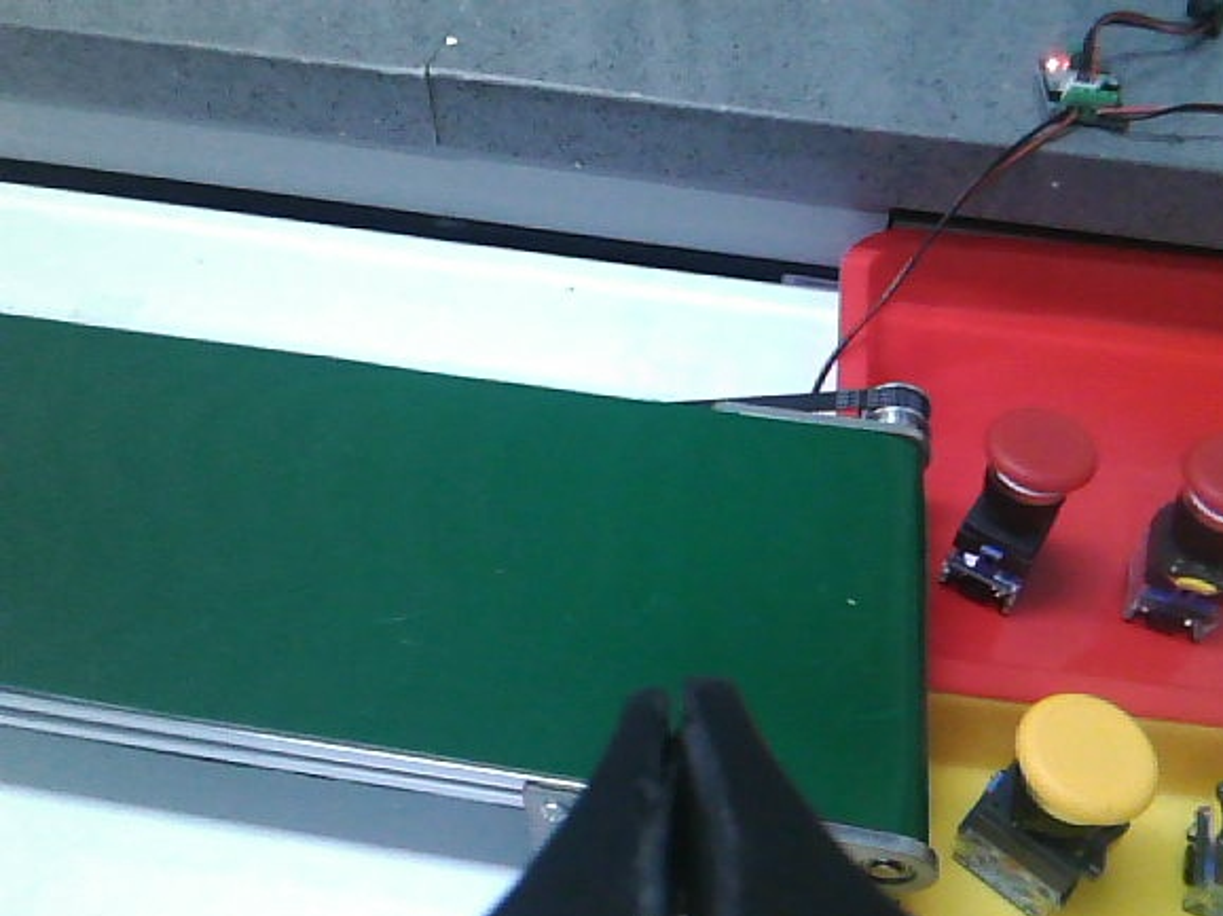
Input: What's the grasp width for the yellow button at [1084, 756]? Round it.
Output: About 0.04 m.
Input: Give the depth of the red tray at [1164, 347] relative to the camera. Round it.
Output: The depth is 0.51 m.
